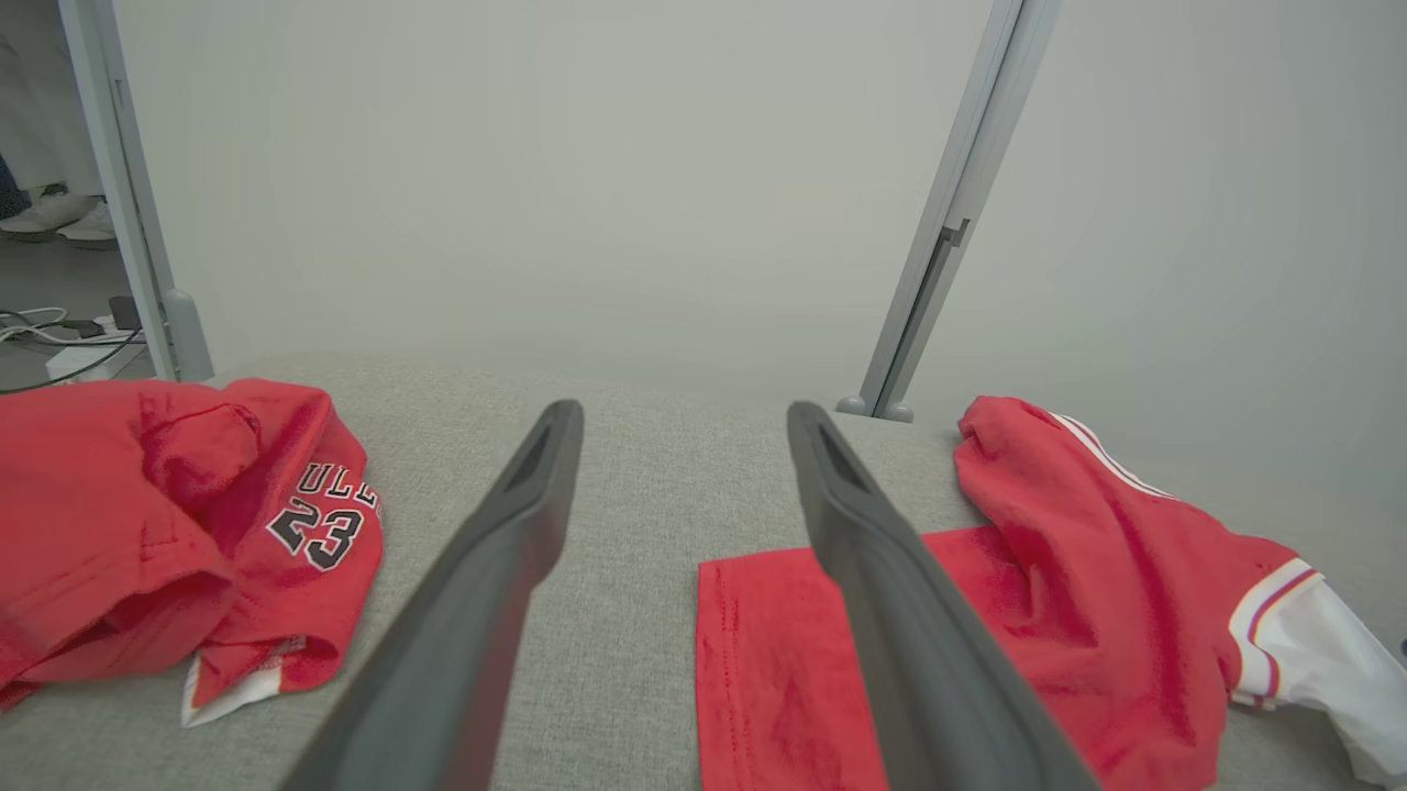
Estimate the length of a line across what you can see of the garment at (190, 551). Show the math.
True size ~ 12.7 cm
Endpoints: (190, 385), (190, 724)
Size in pixels = 724 - 385 = 339 px
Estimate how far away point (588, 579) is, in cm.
25.6
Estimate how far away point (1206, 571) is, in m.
0.288
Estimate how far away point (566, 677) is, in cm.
21.4
